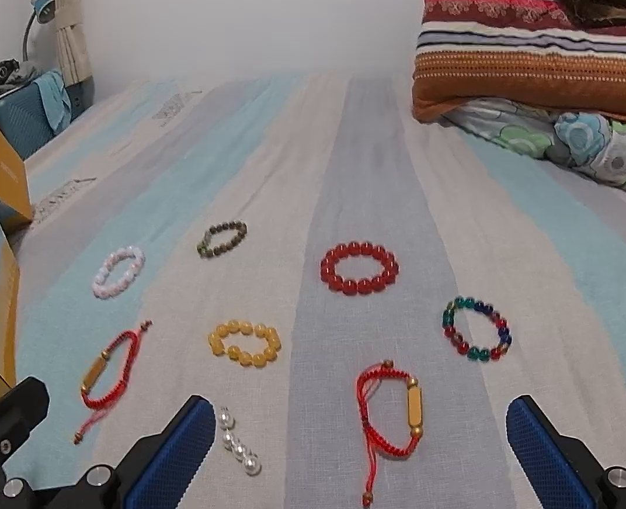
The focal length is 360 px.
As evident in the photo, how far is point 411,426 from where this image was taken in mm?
209

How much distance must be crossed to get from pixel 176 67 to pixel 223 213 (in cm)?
103.8

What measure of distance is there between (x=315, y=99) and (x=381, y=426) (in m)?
0.91

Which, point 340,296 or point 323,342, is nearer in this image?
point 323,342

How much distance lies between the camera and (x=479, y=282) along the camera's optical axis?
0.32m

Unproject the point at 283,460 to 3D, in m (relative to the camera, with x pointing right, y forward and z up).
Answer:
(-0.022, 0.197, -0.126)

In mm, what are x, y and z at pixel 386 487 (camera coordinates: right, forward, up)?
(40, 178, -137)

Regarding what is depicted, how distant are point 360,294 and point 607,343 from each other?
0.795 ft

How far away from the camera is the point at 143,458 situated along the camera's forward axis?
0.240 ft

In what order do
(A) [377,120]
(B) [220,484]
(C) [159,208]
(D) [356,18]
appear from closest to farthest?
(B) [220,484] < (C) [159,208] < (A) [377,120] < (D) [356,18]

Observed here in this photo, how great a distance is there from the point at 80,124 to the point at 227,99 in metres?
0.55

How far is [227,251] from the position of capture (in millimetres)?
375

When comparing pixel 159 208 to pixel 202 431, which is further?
pixel 159 208

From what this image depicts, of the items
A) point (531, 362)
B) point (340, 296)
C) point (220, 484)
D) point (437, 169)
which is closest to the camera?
point (220, 484)

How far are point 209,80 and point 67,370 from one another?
1.17 metres

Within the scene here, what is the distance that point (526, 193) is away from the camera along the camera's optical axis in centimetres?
51.0

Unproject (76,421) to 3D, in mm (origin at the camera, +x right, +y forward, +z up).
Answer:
(-192, 215, -119)

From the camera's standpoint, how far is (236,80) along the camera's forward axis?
1134 millimetres

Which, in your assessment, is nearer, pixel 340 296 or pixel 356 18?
pixel 340 296

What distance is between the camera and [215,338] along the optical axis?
27.4cm

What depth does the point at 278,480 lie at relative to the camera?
0.18m

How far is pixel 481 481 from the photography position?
0.563 feet

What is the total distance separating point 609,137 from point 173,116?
1.08 meters
